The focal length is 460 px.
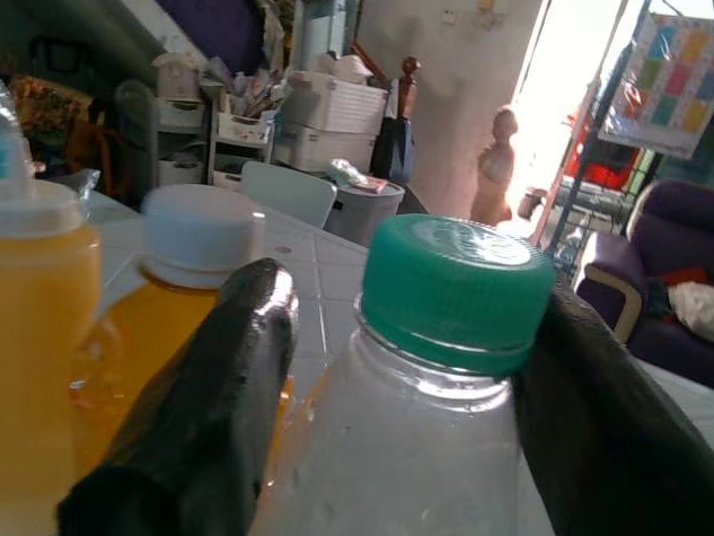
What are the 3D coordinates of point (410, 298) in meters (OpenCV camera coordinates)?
(0.008, 0.005, 0.073)

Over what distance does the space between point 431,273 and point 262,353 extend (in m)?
0.028

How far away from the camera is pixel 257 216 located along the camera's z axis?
0.402ft

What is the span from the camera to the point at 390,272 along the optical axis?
0.075 m

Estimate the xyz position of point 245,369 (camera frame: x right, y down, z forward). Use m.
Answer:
(-0.015, 0.014, 0.063)

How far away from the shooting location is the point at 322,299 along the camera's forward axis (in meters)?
0.486

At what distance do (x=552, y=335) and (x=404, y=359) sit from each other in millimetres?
24

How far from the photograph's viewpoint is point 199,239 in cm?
11.2

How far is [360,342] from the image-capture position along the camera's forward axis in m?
0.086

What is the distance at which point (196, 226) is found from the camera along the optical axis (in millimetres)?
112

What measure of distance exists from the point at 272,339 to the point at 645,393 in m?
0.055

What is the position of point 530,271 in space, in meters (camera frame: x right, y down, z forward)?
(0.026, 0.001, 0.069)

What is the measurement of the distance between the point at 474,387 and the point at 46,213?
15.9 centimetres

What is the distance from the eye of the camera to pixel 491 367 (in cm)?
7.4

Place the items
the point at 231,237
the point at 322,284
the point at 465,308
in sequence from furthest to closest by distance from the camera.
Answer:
the point at 322,284, the point at 231,237, the point at 465,308

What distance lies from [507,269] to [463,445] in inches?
1.39

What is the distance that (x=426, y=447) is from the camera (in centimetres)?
8.3

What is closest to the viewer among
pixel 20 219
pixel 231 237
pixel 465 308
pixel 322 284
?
pixel 465 308

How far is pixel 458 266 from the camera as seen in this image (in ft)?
0.222

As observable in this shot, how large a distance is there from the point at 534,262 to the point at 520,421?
0.104 ft

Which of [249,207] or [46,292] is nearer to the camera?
[249,207]

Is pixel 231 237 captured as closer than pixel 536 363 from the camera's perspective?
No
